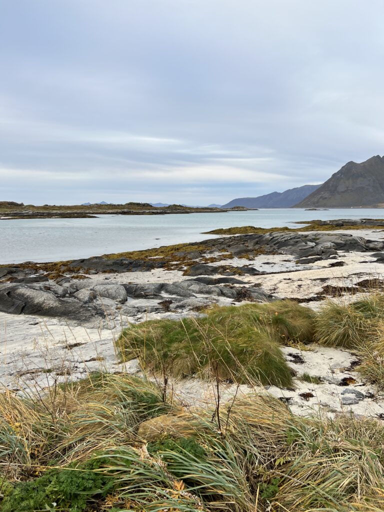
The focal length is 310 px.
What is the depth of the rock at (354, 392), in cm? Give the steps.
Endpoints: (343, 390), (365, 396)
Physical size ≈ 33.4 cm
Apparent size = √((365 − 343)² + (396 − 390)²) = 23 px
Distance = focal length × physical size ÷ apparent size = 310 × 33.4 ÷ 23 = 450.2 cm
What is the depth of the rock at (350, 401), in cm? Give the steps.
Endpoints: (340, 400), (358, 400)
Physical size ≈ 24.8 cm
Apparent size = 358 − 340 = 18 px
Distance = focal length × physical size ÷ apparent size = 310 × 24.8 ÷ 18 = 427.1 cm
